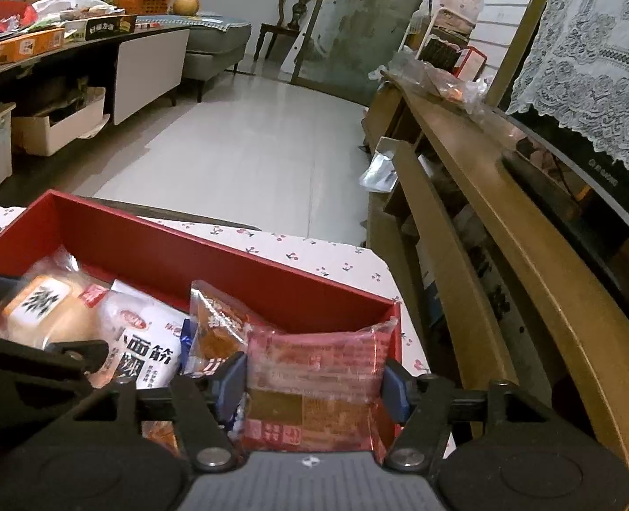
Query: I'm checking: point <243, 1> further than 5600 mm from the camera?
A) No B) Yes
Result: A)
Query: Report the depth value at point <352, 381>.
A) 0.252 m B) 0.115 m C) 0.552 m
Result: B)
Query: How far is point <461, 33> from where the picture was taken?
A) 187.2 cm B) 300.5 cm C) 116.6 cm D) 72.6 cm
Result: C)
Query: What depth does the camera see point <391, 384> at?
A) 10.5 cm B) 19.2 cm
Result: A)
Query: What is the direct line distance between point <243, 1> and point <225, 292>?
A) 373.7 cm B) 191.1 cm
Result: A)
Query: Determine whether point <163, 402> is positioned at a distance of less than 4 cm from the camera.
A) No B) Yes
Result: A)
